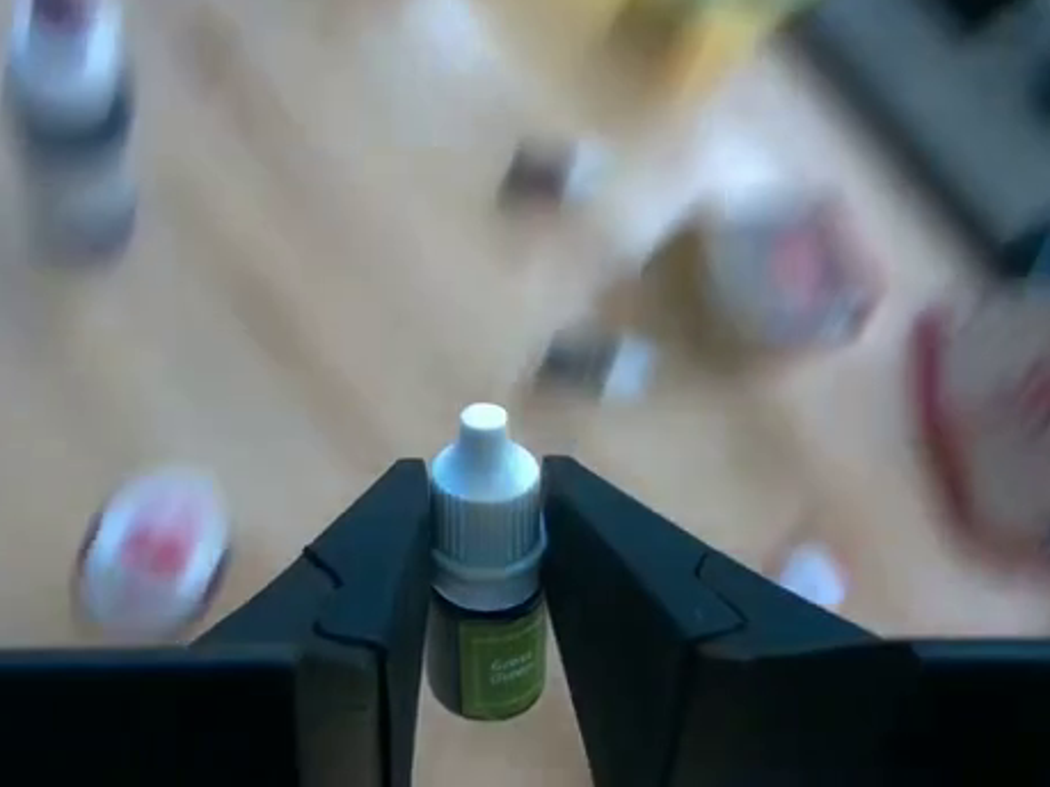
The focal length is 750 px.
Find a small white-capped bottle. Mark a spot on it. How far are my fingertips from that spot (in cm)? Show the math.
Where the fingertips would meet: pixel (498, 503), depth ~ 10.9 cm
Small white-capped bottle: pixel (69, 76), depth ~ 19.7 cm
Forward = object depth - fingertip depth = 19.7 - 10.9 = 8.8 cm
Right of the fingertips ~ -10.5 cm
Down from the fingertips ~ -9.8 cm
Distance = sqrt(forward**2 + right**2 + down**2) = sqrt(8.8**2 + (-10.5)**2 + (-9.8)**2) = 16.8 cm
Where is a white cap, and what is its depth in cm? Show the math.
Location: (486, 467)
Edges: (485, 403), (491, 609)
Span in pixels = sqrt((491 - 485)**2 + (609 - 403)**2) = 206 px
Real span ~ 2.7 cm
Depth = focal length * real span / span in pixels = 750 * 2.7 / 206 = 9.8 cm
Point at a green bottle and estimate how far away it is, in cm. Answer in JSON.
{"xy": [486, 616], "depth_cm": 9.8}
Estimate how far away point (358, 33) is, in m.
0.358
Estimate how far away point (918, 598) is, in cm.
35.0
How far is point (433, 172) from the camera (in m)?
0.343
